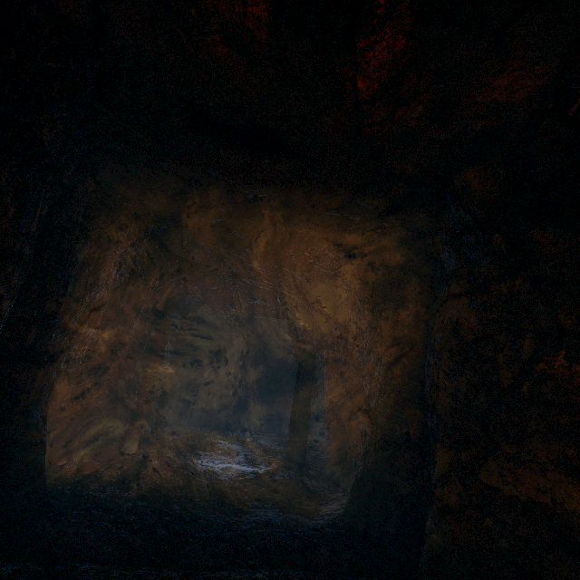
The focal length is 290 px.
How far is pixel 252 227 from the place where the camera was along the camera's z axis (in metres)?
5.30

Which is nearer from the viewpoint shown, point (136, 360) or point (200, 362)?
point (136, 360)

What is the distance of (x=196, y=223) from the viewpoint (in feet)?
17.8

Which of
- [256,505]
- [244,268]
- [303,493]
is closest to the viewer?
[256,505]

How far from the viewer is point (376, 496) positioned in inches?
158

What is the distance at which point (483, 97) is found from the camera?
8.77 feet

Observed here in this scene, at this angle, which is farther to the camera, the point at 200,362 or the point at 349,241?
the point at 200,362

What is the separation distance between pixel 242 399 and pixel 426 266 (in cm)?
1016

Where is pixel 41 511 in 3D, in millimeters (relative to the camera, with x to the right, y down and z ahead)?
(-2927, 2607, 3412)

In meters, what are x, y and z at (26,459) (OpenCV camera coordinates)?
(-3.09, 2.00, 3.41)

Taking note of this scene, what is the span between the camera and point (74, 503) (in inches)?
152

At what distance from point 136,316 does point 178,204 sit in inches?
129

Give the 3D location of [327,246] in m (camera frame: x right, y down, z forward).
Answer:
(0.72, -0.84, 5.57)

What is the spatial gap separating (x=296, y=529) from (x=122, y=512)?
2337 mm

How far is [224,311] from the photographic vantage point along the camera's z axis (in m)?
11.6

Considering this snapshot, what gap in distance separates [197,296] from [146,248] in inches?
176

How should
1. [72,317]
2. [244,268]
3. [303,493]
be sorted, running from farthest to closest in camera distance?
[244,268]
[303,493]
[72,317]

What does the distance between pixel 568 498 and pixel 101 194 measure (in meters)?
6.46

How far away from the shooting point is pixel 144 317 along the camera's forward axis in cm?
743

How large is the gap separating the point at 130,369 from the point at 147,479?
3.90 metres

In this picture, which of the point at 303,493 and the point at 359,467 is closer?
the point at 359,467

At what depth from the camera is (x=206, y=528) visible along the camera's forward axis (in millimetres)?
3746

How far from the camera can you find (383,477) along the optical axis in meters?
4.09
